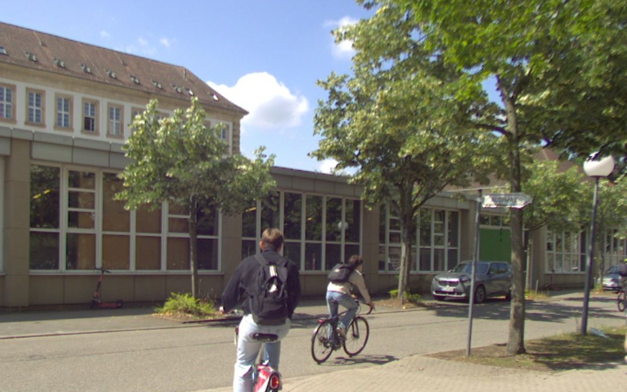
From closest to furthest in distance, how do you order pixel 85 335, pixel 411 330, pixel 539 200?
pixel 85 335, pixel 411 330, pixel 539 200

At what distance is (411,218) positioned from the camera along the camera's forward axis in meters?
23.4

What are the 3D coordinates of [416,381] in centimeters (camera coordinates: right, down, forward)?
(153, 270, 943)

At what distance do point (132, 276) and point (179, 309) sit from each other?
3.18 meters

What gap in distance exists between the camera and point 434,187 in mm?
21967

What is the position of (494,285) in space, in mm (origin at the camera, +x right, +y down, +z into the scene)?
(7195, 3550, 26375)

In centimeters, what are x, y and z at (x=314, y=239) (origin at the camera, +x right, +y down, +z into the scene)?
(0, 181, 2717)

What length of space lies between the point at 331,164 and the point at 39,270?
9.42m

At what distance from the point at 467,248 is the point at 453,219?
5.16ft

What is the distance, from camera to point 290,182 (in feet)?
77.1

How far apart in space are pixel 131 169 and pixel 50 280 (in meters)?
4.16

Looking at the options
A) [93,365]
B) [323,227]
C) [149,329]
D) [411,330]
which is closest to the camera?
[93,365]

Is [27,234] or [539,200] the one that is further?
[539,200]

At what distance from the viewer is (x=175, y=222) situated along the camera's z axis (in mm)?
20374

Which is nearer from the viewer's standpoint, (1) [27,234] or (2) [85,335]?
(2) [85,335]

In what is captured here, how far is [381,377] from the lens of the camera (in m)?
9.87

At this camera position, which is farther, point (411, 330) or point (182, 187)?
point (411, 330)

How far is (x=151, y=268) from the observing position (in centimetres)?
1949

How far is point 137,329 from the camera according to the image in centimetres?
1544

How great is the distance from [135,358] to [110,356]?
1.88 feet

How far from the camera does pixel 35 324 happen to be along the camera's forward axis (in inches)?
618

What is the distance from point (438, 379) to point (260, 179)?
9692mm

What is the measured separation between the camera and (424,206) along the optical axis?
24060 millimetres
